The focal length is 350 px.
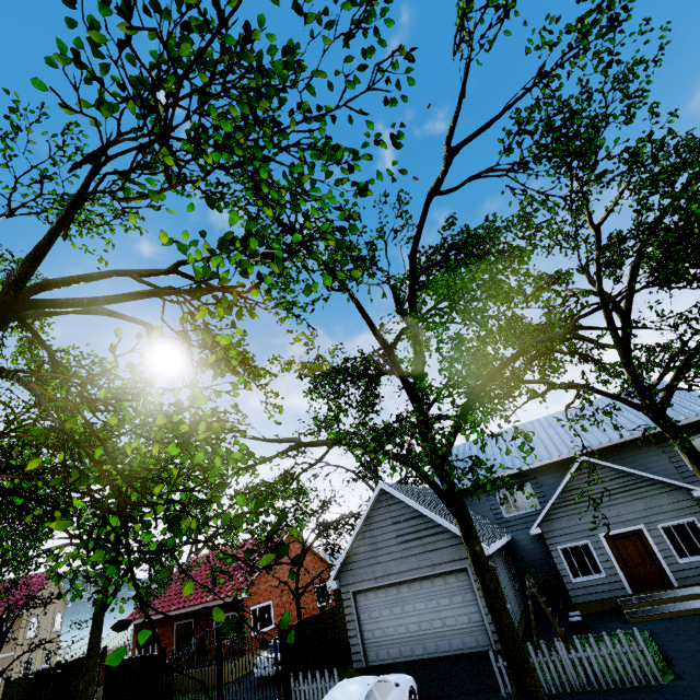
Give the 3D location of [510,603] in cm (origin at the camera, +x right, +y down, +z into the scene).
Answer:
(659, 1042, 1440)

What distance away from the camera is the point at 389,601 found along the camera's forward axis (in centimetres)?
1396

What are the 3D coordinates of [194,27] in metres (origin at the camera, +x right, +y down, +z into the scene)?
(-1.43, -2.96, 3.22)

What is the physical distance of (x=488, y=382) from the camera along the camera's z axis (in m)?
10.1

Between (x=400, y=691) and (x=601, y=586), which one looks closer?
(x=400, y=691)

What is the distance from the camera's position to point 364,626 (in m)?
14.1

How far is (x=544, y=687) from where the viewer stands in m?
9.65

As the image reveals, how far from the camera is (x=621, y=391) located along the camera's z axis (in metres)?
15.5

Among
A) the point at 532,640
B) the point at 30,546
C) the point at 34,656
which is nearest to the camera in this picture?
the point at 532,640

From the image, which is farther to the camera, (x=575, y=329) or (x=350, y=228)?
(x=575, y=329)

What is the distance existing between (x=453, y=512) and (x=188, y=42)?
1079 centimetres

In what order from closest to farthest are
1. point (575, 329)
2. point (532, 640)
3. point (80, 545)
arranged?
point (80, 545)
point (575, 329)
point (532, 640)

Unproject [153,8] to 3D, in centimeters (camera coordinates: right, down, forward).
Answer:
(-159, -278, 284)

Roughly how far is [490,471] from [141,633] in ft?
20.0

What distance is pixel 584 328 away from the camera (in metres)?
9.71

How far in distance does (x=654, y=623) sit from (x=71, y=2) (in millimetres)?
19709

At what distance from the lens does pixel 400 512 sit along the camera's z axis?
585 inches

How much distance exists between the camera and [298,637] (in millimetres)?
14102

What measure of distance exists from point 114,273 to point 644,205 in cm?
1503

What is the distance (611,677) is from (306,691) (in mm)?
9687

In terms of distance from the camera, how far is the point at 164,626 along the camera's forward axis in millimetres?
22875

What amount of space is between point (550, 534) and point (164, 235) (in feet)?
63.8
